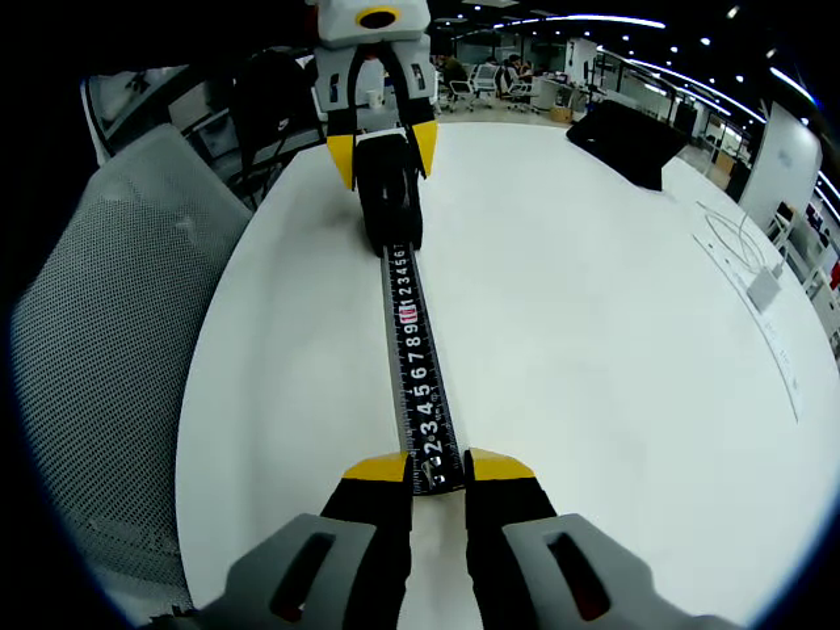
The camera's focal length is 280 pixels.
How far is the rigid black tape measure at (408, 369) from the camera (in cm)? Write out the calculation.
True size: about 2.5 cm
Edges: (392, 373), (438, 364)
Size in the image = sqrt((438 - 392)^2 + (373 - 364)^2) = 47 px
Distance from the camera = focal length * true size / size in the image = 280 * 2.5 / 47 = 14.9 cm
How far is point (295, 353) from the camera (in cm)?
16.8
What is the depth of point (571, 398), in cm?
14.1
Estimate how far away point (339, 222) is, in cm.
25.7
